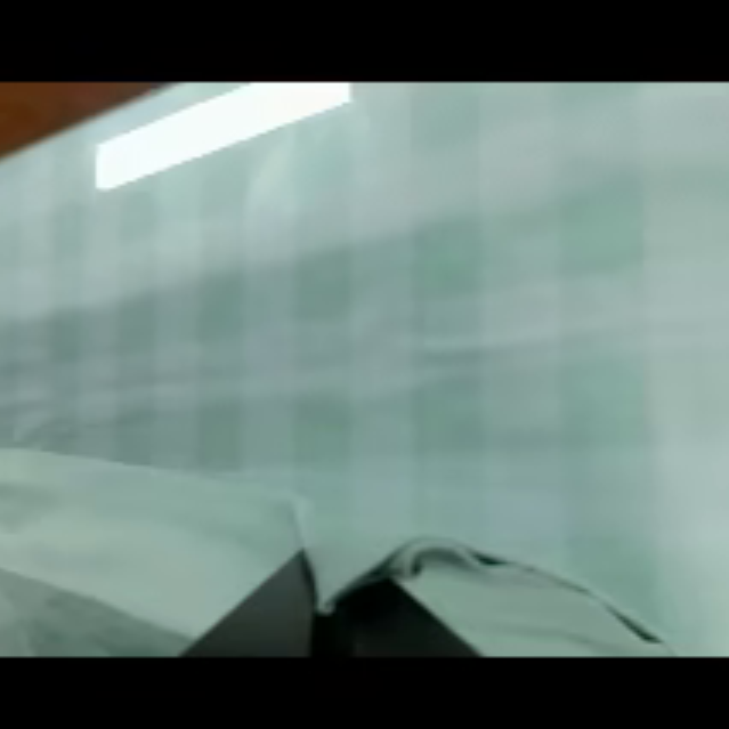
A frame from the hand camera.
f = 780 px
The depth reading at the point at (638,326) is 37.0 cm.
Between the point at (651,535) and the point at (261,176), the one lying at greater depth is the point at (261,176).
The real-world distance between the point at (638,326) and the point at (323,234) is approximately 19.1 cm.
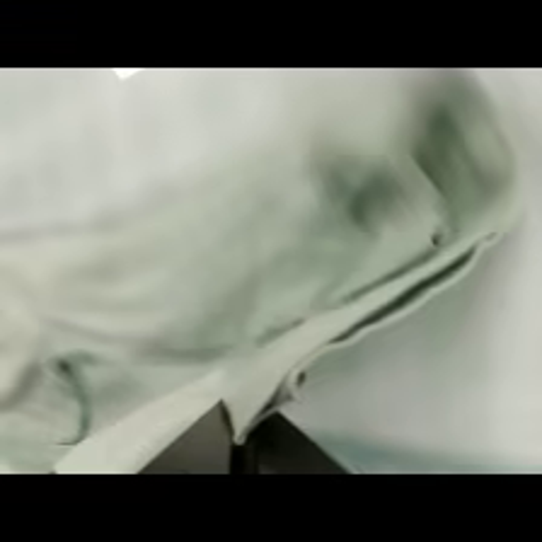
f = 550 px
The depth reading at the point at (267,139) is 39.3 cm.
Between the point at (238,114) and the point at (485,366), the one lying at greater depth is the point at (238,114).
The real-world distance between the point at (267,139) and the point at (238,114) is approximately 3.4 cm.
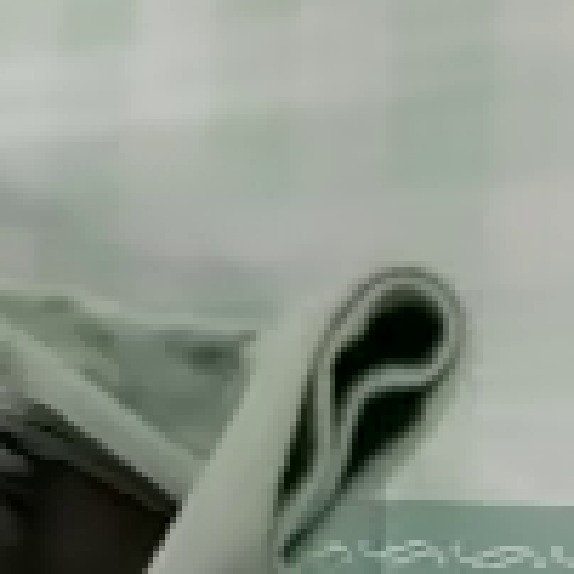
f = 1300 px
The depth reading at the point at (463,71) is 52.2 cm.
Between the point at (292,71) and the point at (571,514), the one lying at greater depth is the point at (292,71).
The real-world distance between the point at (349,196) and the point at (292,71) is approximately 6.0 cm.
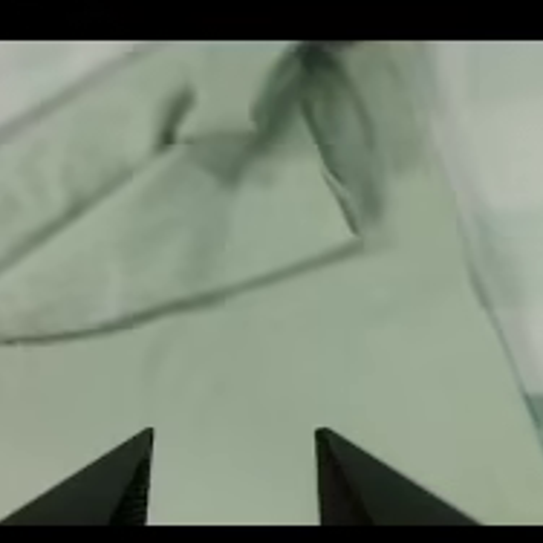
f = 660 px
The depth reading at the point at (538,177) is 26.0 cm.
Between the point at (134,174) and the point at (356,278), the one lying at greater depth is the point at (134,174).
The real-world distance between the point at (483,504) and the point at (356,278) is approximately 11.6 cm.
